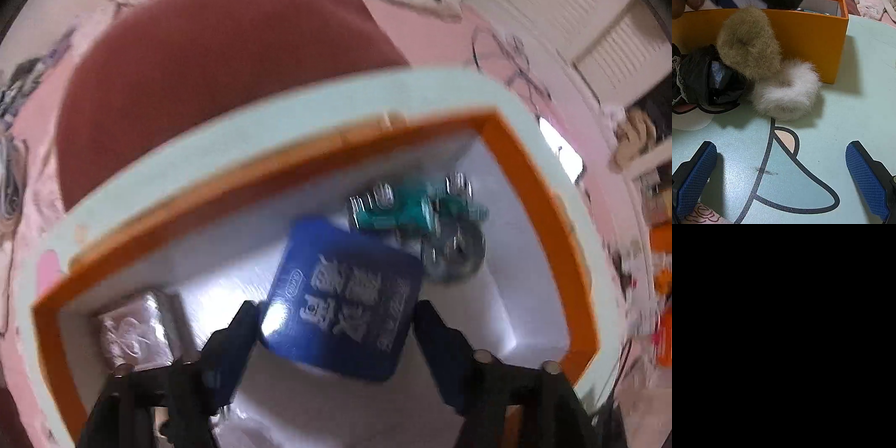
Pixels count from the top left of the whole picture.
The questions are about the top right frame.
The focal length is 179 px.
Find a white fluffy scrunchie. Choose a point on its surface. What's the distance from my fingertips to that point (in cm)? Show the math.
Where the fingertips would meet: pixel (781, 145), depth ≈ 12.9 cm
White fluffy scrunchie: pixel (787, 93), depth ≈ 12.5 cm
Forward = object depth − fingertip depth = 12.5 − 12.9 = -0.4 cm
Right of the fingertips ≈ 0.4 cm
Down from the fingertips ≈ -3.9 cm
Total distance = √(forward² + right² + down²) = √((-0.4)² + 0.4² + (-3.9)²) = 3.9 cm
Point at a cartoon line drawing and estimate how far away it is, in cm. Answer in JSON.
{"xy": [786, 186], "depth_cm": 10.3}
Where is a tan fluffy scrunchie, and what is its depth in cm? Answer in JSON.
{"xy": [749, 46], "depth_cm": 11.0}
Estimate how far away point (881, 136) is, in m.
0.125
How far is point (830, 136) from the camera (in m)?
0.128
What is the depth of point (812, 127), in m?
0.134
